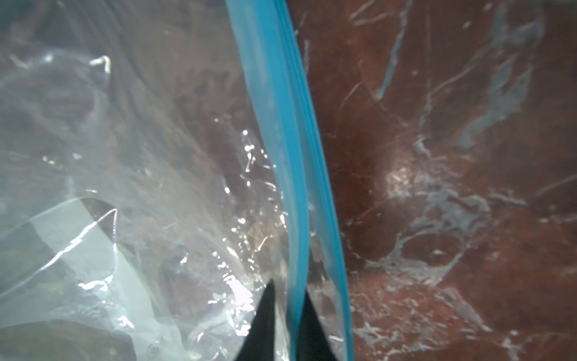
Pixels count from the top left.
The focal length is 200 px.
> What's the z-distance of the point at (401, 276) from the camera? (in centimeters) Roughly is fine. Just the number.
9
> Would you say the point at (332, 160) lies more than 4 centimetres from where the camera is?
Yes
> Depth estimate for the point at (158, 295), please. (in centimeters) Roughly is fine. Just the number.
13
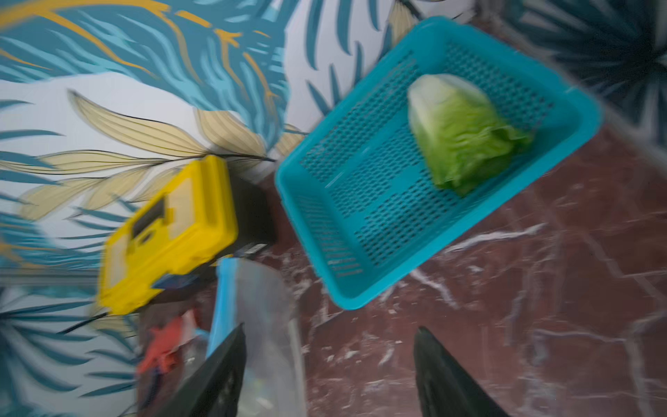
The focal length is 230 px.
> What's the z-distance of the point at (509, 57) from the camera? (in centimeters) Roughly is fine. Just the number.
28
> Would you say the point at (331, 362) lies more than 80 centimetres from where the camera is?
No
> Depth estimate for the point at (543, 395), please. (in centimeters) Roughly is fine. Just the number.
28
